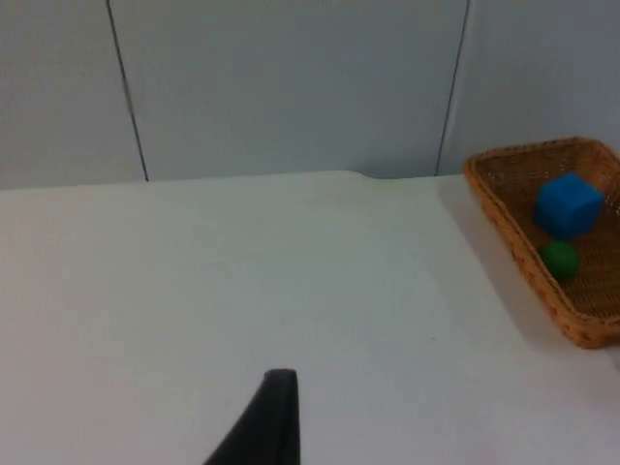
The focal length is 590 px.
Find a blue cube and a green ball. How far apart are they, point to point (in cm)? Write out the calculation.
Blue cube: at (567, 204), depth ≈ 65.9 cm
Green ball: at (558, 260), depth ≈ 62.2 cm
Difference across the image ≈ 6.5 cm
Depth difference = 65.9 − 62.2 = 3.7 cm
Distance = √(difference across the image² + depth difference²) = √(6.5² + 3.7²) = 7.5 cm
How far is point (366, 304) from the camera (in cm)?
62.9
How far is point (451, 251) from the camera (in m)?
0.697
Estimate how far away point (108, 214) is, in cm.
73.0
